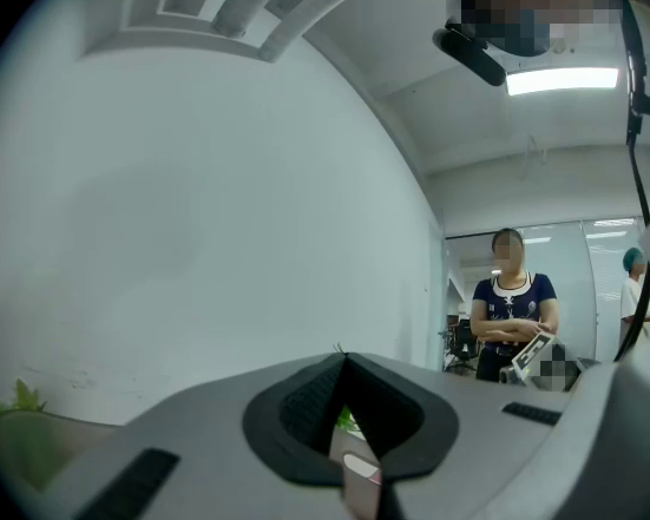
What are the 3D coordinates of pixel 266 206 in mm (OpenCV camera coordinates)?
(-164, -147, 477)

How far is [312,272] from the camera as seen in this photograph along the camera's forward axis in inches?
22.46

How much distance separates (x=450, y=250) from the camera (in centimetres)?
235.9

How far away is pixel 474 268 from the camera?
3.097 meters

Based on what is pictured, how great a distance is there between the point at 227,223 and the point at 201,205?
0.238ft

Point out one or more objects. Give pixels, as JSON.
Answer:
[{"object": "person", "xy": [509, 320]}]

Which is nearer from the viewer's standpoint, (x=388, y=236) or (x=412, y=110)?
(x=388, y=236)

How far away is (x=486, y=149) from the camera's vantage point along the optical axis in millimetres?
1628

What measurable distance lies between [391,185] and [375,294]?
744 mm

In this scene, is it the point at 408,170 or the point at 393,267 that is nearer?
the point at 393,267

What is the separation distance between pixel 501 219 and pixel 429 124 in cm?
157.4

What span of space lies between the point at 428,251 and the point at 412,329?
0.908m

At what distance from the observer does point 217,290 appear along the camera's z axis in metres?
0.375

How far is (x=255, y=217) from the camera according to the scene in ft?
1.490

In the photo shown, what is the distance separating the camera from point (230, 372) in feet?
1.193

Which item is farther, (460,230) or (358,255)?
(460,230)

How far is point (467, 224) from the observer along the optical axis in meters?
1.983

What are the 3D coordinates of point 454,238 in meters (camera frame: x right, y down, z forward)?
(1.825, -0.321, 2.125)
